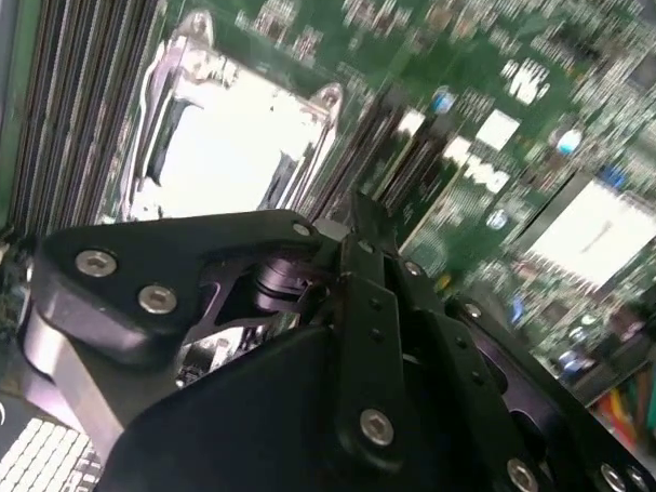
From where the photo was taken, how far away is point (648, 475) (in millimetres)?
87

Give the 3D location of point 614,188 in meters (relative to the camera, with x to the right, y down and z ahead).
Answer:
(0.124, -0.025, 0.182)

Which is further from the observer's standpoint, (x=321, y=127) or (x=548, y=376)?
(x=321, y=127)

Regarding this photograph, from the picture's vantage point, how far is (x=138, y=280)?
0.250 ft

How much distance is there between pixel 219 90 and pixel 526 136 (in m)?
0.127

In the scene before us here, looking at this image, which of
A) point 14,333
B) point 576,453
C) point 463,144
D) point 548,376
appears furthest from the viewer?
point 14,333

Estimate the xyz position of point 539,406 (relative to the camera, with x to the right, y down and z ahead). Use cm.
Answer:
(4.9, 3.7, 9.9)

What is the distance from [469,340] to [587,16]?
13.3 cm

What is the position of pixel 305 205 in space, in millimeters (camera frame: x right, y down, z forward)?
(-10, -18, 195)

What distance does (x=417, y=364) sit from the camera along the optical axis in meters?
0.096

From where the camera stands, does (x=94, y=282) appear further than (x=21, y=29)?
No

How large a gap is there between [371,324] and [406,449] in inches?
1.11

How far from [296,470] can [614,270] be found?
0.629ft

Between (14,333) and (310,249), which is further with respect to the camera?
(14,333)

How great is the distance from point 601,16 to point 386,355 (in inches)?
6.06

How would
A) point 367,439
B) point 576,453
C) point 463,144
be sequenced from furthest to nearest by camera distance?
1. point 463,144
2. point 576,453
3. point 367,439

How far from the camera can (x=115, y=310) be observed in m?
0.069

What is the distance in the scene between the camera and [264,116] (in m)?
0.171

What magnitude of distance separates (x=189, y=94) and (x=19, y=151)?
0.086m

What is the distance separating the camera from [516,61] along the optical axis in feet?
0.530

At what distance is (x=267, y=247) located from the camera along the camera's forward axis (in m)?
0.106

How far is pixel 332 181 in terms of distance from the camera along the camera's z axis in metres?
0.189

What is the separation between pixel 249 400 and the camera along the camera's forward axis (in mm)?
69
